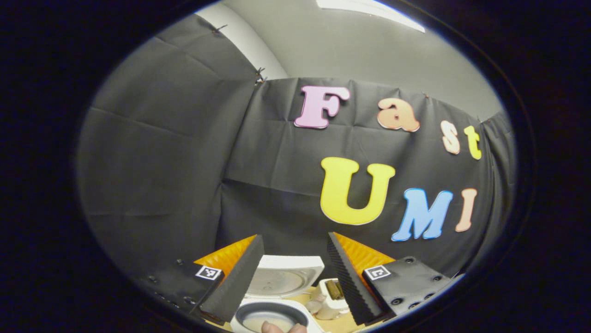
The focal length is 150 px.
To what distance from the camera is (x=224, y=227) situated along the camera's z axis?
0.767 metres

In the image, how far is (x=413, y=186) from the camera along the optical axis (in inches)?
22.52

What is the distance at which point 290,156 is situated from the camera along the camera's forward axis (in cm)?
78.5

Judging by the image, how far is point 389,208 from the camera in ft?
1.961

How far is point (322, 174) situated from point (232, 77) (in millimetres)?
934

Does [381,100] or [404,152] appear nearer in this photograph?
[404,152]

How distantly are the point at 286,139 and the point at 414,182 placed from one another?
2.451ft

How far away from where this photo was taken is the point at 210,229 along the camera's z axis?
2.332 ft

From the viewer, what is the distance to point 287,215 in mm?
712

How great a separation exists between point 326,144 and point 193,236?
0.931m

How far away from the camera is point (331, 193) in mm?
679

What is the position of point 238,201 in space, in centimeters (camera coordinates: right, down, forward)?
(-33.0, 20.7, 78.4)

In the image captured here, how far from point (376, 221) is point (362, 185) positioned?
0.221 m

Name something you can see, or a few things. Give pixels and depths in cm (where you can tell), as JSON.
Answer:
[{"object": "white rice cooker", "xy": [282, 277], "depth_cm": 28.9}, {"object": "dark inner pot", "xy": [272, 315]}, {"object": "white chopstick holder", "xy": [333, 291]}]

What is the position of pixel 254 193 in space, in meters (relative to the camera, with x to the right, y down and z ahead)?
(-0.231, 0.142, 0.774)

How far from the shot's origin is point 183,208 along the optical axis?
0.562 meters

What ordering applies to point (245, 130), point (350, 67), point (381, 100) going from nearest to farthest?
point (381, 100), point (245, 130), point (350, 67)

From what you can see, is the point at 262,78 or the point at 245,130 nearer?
the point at 245,130
